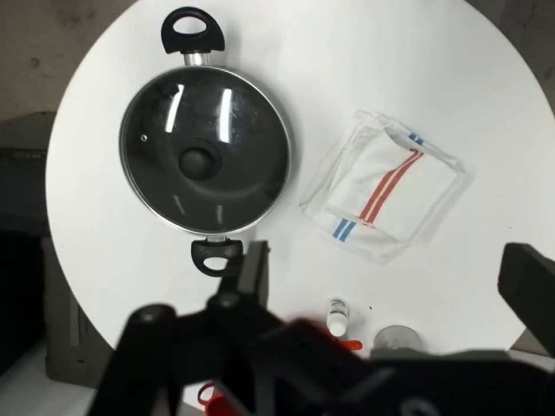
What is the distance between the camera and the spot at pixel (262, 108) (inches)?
24.5 in.

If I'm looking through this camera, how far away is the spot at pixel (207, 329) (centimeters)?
11.2 cm.

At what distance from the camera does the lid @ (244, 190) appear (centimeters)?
70.2 cm.

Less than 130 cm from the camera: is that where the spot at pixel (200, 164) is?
Yes.

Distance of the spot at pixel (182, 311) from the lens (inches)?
33.5 in.

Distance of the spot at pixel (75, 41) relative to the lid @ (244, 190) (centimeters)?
104.7 cm.

